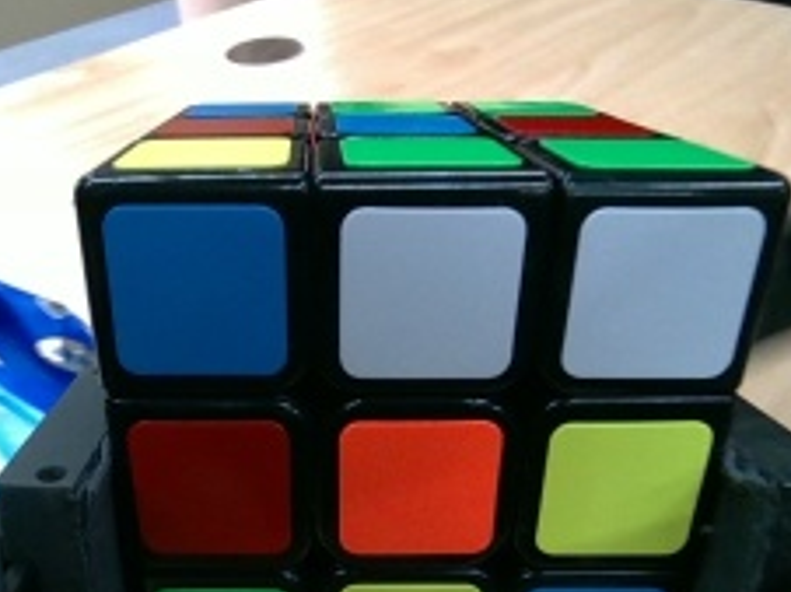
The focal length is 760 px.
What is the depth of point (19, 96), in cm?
44.6
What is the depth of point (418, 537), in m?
0.074
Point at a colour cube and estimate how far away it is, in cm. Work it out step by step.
Position in the image: (425, 292)
Endpoints: (110, 399), (733, 399)
Apparent size = 733 − 110 = 623 px
Physical size ≈ 5.6 cm
Distance = focal length × physical size ÷ apparent size = 760 × 5.6 ÷ 623 = 6.8 cm
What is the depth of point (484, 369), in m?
0.068
